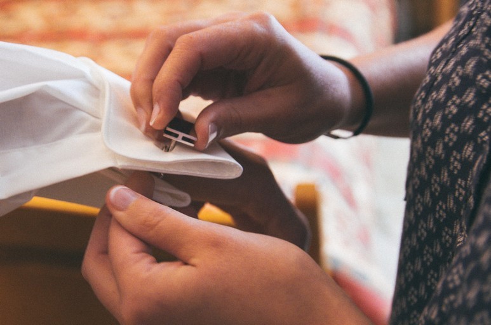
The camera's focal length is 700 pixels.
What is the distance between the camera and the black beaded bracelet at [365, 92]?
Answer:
about 20.5 in
